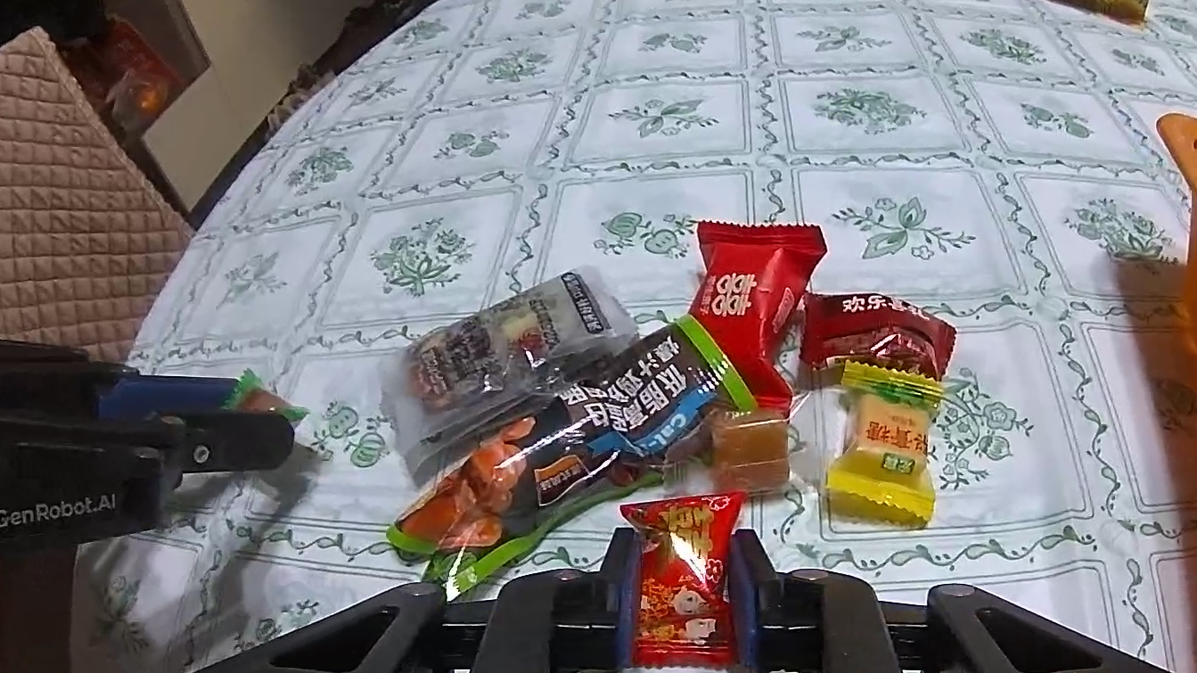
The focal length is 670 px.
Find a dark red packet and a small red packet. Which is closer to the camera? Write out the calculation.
Dark red packet: pixel (873, 330), depth ≈ 20.0 cm
Small red packet: pixel (683, 586), depth ≈ 13.7 cm
Compare the depths: 13.7 < 20.0
Answer: small red packet
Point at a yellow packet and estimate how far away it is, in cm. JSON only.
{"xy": [881, 455], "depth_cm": 17.7}
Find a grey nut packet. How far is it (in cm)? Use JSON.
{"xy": [499, 361], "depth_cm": 20.2}
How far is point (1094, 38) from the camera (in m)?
0.34
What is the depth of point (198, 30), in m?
1.45
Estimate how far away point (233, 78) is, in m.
1.67
